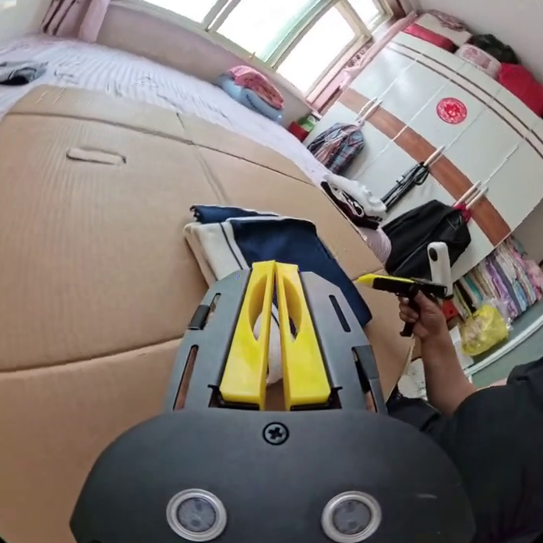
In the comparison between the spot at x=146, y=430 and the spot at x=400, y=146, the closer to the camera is the spot at x=146, y=430.
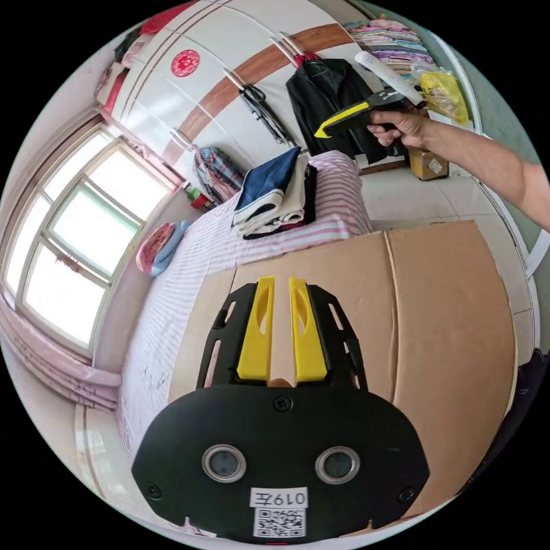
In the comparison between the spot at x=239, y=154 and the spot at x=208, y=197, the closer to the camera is the spot at x=239, y=154.
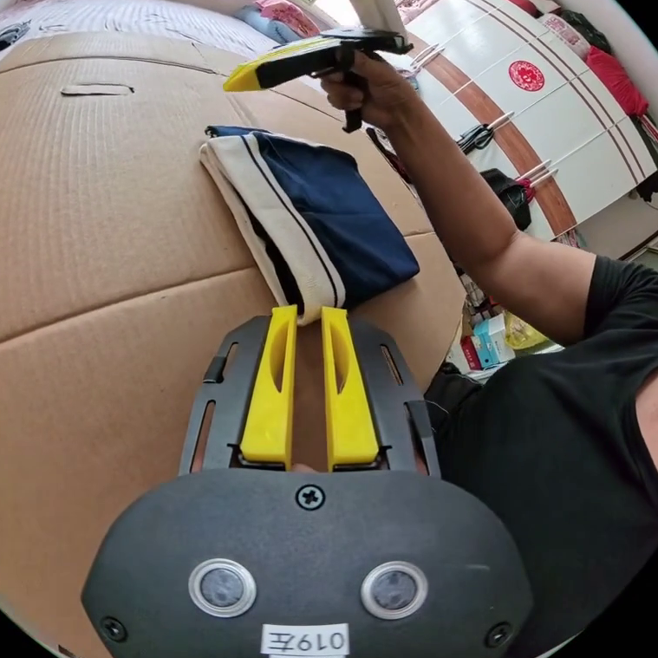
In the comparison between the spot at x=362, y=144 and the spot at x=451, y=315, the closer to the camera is the spot at x=451, y=315.
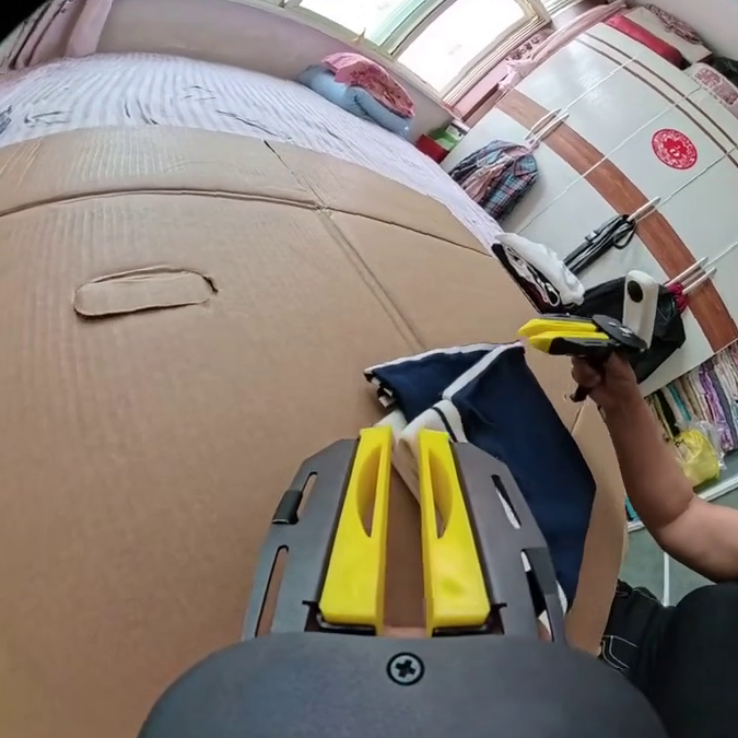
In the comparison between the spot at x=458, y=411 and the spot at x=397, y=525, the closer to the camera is the spot at x=397, y=525.
